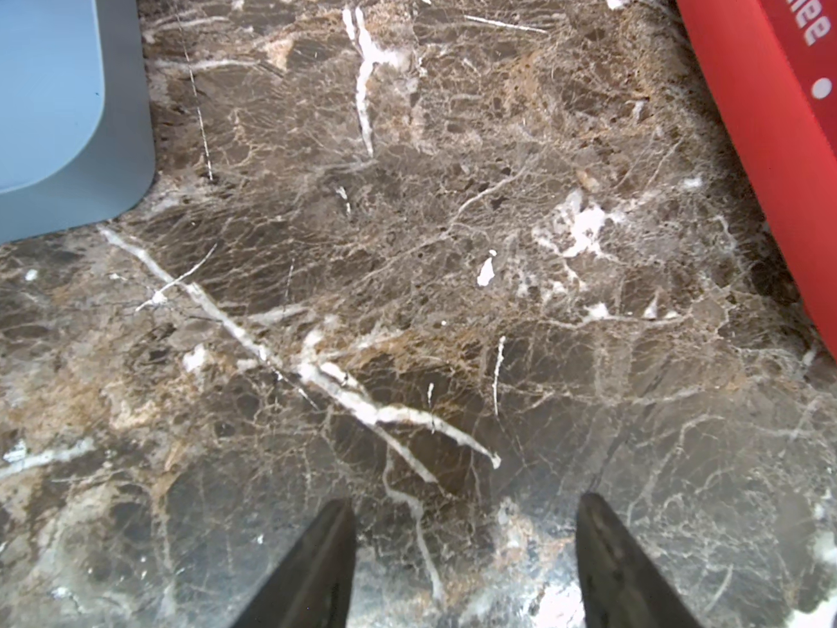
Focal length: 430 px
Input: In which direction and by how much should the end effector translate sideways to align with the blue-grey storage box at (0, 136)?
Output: left: 7.2 in
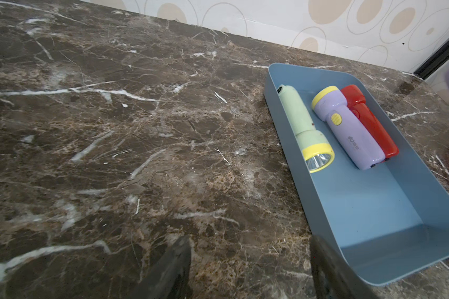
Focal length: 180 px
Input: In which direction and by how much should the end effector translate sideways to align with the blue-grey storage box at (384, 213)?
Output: right: 6.7 in
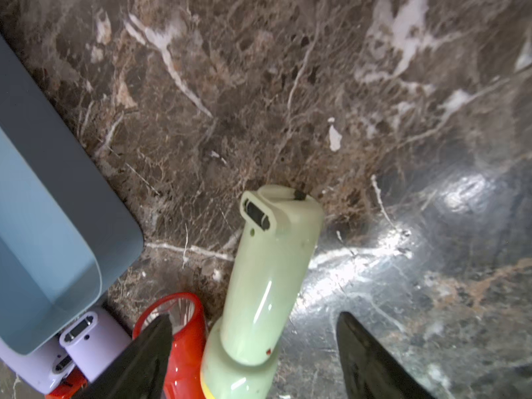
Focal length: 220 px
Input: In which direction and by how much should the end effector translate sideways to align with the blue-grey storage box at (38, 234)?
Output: left: 8.0 in
